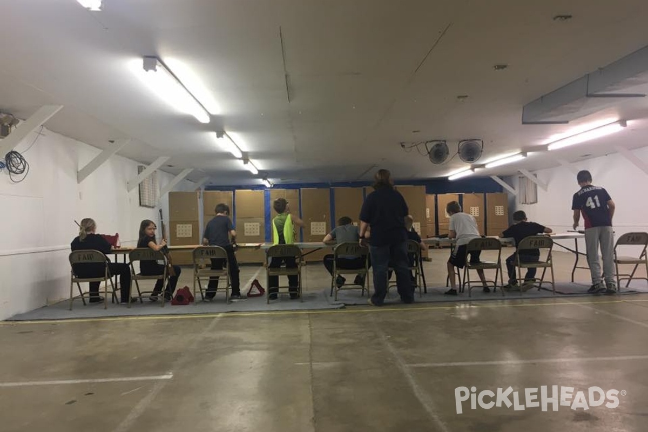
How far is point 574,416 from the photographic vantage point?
7.83 feet

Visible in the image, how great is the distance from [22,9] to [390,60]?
3.23 meters

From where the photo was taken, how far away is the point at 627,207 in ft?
34.6

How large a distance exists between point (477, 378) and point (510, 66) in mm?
3519

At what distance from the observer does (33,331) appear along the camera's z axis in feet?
15.3

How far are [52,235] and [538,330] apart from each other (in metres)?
6.80

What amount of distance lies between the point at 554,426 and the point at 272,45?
3.68 meters

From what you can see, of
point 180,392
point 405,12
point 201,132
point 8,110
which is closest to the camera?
point 180,392

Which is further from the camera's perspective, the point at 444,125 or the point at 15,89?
the point at 444,125

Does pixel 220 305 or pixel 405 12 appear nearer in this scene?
pixel 405 12

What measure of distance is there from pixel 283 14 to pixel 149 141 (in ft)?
18.8

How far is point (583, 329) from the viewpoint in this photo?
4113 mm

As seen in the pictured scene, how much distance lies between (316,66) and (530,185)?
13.4 meters

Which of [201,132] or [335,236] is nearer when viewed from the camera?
[335,236]

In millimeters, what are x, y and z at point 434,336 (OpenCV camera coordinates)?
(1094, 1184, 4039)

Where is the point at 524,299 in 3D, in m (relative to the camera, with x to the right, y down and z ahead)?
(2.78, 1.16, 5.70)

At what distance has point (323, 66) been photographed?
4.48 metres

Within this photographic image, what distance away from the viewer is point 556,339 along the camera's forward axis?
150 inches

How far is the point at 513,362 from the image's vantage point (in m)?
3.23

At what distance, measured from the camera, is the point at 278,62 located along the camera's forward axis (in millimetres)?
4348

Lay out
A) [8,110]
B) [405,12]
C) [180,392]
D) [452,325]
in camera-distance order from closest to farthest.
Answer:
1. [180,392]
2. [405,12]
3. [452,325]
4. [8,110]

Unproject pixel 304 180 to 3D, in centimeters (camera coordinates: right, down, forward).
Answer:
(-79, -146, 1694)

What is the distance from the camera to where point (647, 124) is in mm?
7734
